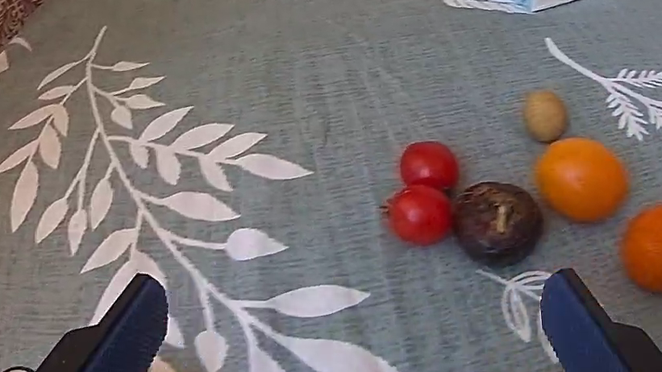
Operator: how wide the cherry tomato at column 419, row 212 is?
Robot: The cherry tomato at column 419, row 212 measures 0.027 metres across.
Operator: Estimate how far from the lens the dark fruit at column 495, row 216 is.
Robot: Seen from the camera, the dark fruit at column 495, row 216 lies at a depth of 0.197 metres.
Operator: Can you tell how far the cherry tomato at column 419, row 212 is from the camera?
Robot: The estimated depth of the cherry tomato at column 419, row 212 from the camera is 0.206 metres.
